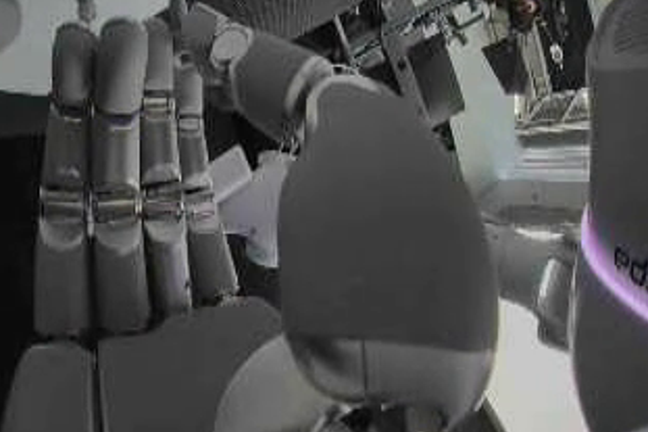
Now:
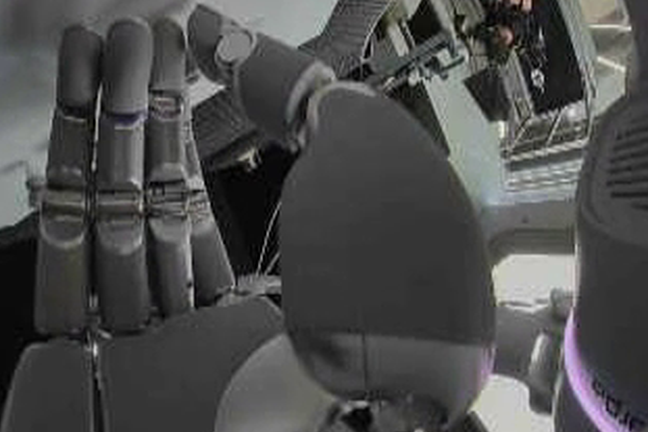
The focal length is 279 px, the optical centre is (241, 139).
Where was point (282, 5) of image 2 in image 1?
out of view
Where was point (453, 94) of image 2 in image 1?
[471, 61]
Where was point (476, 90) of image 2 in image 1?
[494, 60]
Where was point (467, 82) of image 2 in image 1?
[486, 50]
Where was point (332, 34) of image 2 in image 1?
out of view
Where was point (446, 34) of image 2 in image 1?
out of view
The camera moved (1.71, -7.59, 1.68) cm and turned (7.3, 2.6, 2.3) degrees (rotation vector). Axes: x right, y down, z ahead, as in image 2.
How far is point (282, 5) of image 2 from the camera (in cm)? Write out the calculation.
Same point in image 1: out of view, so can't triangulate
Depth by eye ≈ 16.7 cm
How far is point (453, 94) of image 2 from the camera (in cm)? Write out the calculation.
Same point in image 1: (471, 61)
Lens distortion: too large to triangulate
Depth by eye ≈ 277.9 cm
